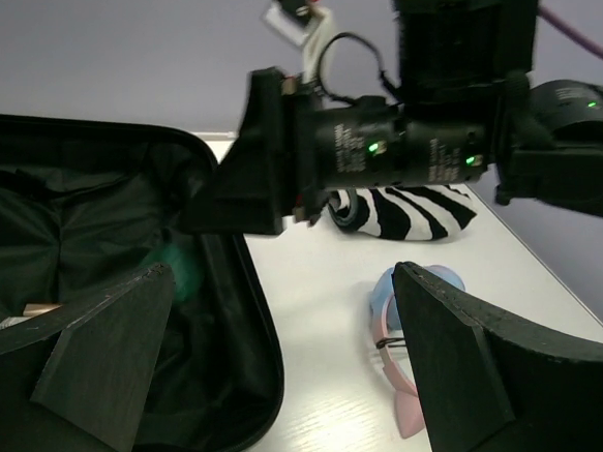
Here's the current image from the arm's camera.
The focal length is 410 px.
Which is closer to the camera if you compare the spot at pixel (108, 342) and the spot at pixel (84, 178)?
The spot at pixel (108, 342).

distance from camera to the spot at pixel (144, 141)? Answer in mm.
541mm.

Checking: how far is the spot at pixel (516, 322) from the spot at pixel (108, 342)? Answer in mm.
96mm.

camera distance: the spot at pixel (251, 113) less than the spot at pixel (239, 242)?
Yep.

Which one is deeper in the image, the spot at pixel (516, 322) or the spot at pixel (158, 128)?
The spot at pixel (158, 128).

